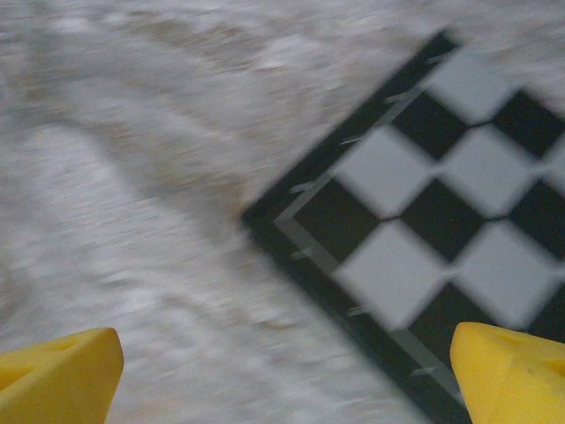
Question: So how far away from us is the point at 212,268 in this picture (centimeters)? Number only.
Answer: 21.8

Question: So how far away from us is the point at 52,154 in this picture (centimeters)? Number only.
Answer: 24.4

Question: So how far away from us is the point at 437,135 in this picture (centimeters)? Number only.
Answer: 19.6

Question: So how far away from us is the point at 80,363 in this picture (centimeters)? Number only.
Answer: 7.7

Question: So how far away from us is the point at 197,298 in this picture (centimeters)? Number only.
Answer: 21.3

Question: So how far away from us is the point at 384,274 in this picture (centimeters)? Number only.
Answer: 17.4

